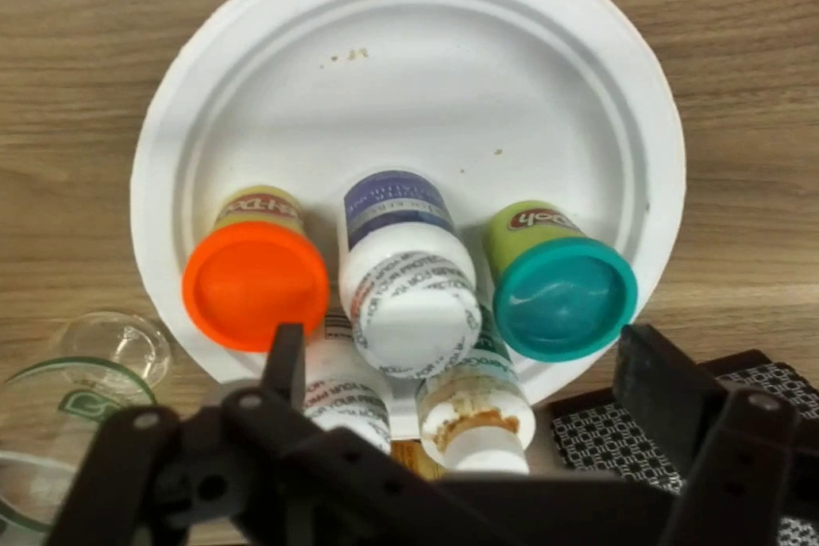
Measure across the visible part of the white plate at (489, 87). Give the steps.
Actual size: about 20.5 cm
Edge pixels: (132, 197), (674, 105)
Size in pixels = sqrt((674 - 132)^2 + (197 - 105)^2) = 550 px
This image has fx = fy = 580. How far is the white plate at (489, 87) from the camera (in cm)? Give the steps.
Distance from the camera = focal length * actual size / size in pixels = 580 * 20.5 / 550 = 21.6 cm
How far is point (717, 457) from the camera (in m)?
0.091
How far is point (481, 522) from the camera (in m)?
0.076
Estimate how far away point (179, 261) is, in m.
0.241
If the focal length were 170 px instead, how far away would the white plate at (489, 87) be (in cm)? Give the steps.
Distance from the camera = focal length * actual size / size in pixels = 170 * 20.5 / 550 = 6.3 cm
